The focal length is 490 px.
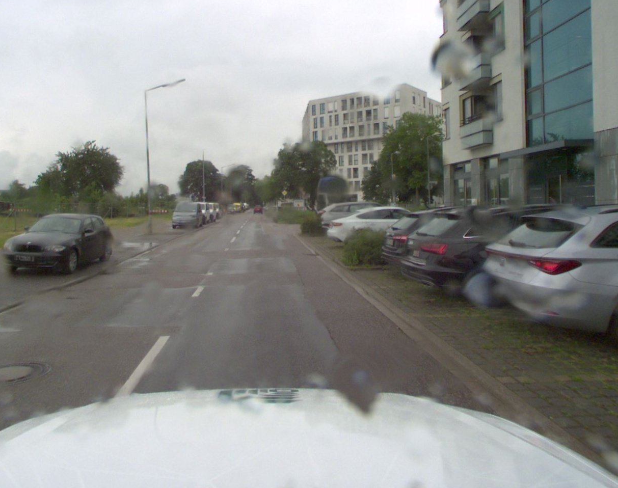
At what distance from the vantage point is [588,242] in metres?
5.45

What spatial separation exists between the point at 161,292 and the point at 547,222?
20.0 feet

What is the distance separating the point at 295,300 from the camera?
7.96m

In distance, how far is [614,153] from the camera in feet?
48.7

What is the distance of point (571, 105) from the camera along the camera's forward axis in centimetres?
1683

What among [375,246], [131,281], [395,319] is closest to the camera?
[395,319]

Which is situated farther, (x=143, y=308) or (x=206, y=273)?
(x=206, y=273)

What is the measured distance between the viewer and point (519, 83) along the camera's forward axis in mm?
19522

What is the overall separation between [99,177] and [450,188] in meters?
64.1

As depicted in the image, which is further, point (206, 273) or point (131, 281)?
point (206, 273)

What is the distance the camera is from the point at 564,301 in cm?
529

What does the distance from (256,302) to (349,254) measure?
5.37m

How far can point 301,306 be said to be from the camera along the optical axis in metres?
7.58

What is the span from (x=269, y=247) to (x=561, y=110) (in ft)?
35.5

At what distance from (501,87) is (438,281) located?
53.6ft

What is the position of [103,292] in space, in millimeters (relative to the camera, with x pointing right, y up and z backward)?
(-3883, -896, -8921)

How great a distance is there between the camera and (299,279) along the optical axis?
10.3 meters

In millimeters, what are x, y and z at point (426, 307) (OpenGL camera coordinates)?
(1643, -884, -7542)

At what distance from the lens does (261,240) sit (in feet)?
67.6

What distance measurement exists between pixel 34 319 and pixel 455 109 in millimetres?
23312

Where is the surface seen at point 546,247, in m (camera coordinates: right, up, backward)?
(2.38, -0.01, -5.41)

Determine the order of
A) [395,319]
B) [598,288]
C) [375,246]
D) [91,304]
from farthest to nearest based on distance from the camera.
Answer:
[375,246], [91,304], [395,319], [598,288]
